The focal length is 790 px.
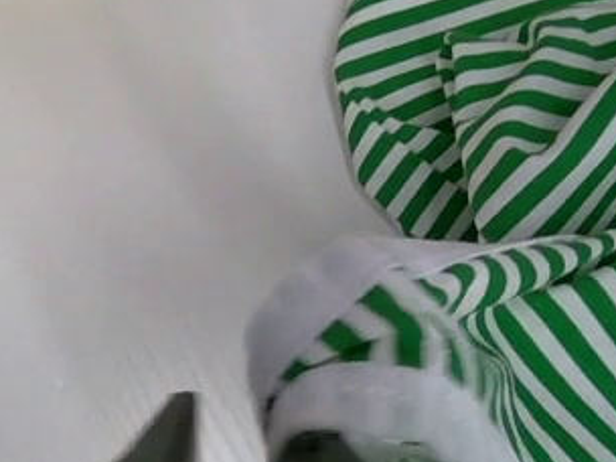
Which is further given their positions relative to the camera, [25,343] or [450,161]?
[25,343]

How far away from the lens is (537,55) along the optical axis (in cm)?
23.2

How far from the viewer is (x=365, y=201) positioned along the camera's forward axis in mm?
264

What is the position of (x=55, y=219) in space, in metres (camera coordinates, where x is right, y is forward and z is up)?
(-0.087, 0.269, 0.004)

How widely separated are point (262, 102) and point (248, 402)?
10.0 centimetres

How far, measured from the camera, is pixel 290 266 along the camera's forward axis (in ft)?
0.864

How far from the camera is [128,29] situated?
273 mm

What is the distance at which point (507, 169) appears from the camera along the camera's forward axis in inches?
8.44

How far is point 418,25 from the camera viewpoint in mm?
253

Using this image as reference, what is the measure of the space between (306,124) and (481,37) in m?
0.060

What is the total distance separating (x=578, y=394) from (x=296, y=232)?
10.5 cm

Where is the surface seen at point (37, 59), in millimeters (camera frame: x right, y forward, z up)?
(-93, 274, 59)

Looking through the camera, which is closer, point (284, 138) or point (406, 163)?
point (406, 163)

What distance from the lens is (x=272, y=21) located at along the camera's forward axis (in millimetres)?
270

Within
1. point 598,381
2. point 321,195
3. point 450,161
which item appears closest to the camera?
point 598,381

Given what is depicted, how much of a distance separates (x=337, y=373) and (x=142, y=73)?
6.11 inches

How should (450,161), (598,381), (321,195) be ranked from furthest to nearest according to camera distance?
(321,195), (450,161), (598,381)

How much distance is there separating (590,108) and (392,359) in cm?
9.4

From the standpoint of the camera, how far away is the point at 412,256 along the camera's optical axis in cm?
19.2

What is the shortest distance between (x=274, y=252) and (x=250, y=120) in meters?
0.045

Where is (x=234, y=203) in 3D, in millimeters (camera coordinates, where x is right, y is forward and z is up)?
(-25, 266, 9)

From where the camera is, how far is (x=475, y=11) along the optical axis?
0.252 meters
